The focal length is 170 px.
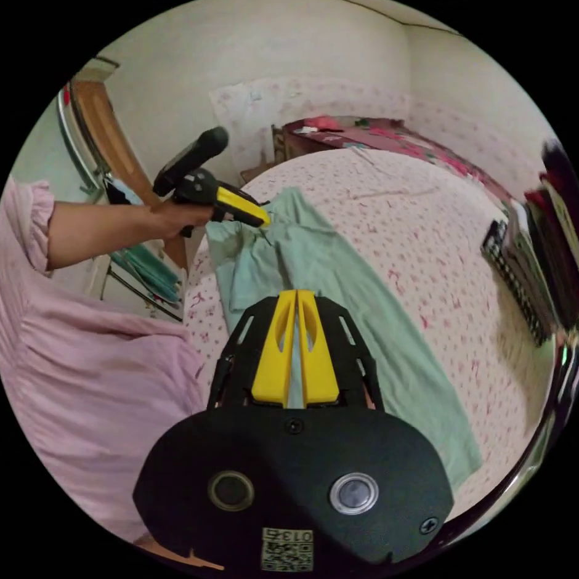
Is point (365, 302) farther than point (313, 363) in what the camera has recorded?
Yes

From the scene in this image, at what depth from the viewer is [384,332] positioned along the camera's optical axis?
8.89 inches

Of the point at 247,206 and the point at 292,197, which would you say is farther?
the point at 292,197

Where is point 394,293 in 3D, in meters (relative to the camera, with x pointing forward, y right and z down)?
(0.261, 0.178, 0.006)

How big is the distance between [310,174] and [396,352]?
1.845ft

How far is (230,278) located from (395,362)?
0.302 metres

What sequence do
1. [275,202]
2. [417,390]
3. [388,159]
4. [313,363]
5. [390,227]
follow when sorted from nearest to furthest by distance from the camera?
[313,363]
[417,390]
[390,227]
[275,202]
[388,159]

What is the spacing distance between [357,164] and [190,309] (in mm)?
711

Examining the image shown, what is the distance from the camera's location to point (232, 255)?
1.107 ft

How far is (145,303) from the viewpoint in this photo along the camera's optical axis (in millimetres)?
547

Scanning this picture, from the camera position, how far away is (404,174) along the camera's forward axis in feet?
1.579

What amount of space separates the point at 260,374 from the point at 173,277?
890mm

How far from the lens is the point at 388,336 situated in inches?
8.72

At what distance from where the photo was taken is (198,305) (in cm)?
29.4

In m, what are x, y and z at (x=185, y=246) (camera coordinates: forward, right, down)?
(1.706, -1.162, -0.484)

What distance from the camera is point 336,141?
0.968 meters

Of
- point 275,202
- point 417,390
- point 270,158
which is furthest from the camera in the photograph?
point 270,158

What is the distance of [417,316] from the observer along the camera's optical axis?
0.235m

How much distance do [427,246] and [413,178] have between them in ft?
1.252

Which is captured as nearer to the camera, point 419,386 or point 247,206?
point 419,386

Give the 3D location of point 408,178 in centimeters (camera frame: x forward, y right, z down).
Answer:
(46.1, 42.5, -40.1)

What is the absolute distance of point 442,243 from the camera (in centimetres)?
30.4

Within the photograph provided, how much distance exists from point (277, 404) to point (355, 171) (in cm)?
66.9
